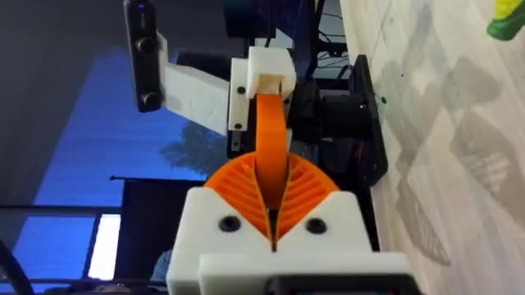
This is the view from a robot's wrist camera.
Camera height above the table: 164 millimeters
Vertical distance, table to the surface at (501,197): 0 millimeters
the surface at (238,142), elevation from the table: 186 millimeters
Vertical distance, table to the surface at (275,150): 157 millimeters
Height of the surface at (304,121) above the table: 105 millimeters
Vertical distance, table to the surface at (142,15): 286 millimeters
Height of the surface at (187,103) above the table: 246 millimeters
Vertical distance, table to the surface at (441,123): 0 millimeters
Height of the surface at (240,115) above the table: 183 millimeters
